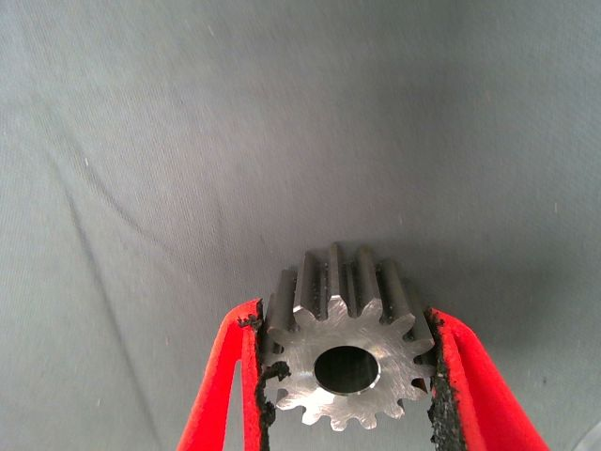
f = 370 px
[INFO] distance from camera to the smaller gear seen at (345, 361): 3.6 in.
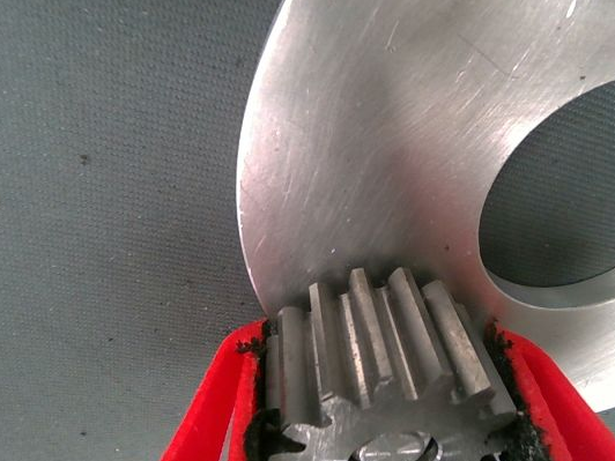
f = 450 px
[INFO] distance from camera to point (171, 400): 4.5 in.
